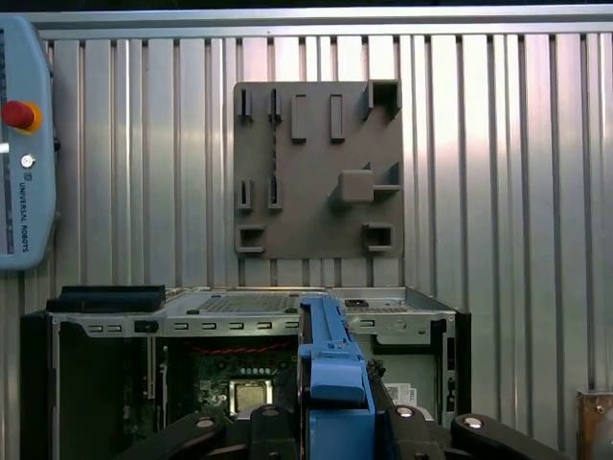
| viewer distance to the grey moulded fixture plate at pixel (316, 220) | 0.46 m. |
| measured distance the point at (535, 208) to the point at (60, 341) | 0.53 m. |
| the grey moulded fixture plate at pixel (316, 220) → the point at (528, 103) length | 0.31 m. |
